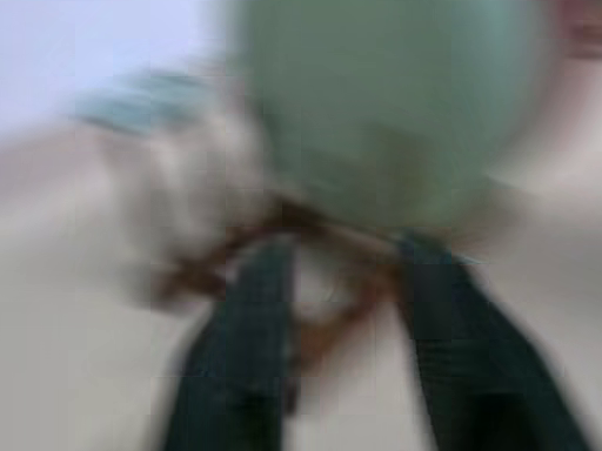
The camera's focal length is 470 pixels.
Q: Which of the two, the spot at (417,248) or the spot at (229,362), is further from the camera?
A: the spot at (417,248)
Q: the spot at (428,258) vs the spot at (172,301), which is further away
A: the spot at (172,301)
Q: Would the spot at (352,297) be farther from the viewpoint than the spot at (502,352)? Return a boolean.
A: true
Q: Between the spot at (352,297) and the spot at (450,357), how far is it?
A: 7.1 inches
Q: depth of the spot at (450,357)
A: 2.6 inches
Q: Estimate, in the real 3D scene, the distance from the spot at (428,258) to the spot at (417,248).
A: 0.2 inches
